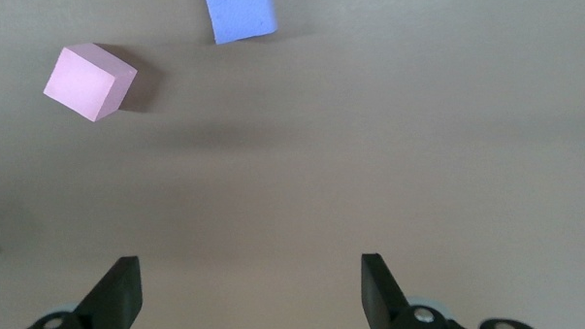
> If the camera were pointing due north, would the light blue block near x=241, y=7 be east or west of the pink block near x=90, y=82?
east
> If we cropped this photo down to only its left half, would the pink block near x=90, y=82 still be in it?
yes
